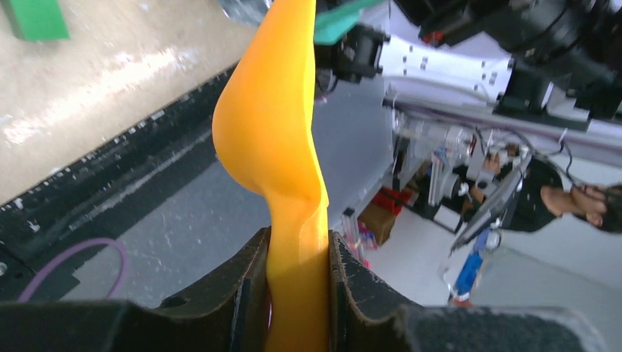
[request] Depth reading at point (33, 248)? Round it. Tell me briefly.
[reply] About 0.35 meters.
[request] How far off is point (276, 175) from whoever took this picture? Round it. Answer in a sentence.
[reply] The camera is 0.12 meters from point (276, 175).
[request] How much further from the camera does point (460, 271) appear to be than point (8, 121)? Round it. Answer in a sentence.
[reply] I'd say 2.38 meters.
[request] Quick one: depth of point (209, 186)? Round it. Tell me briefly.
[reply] Roughly 0.51 meters.
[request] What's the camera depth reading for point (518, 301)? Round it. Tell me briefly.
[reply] Roughly 2.69 meters.
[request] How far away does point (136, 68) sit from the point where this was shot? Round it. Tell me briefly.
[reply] About 0.38 meters.
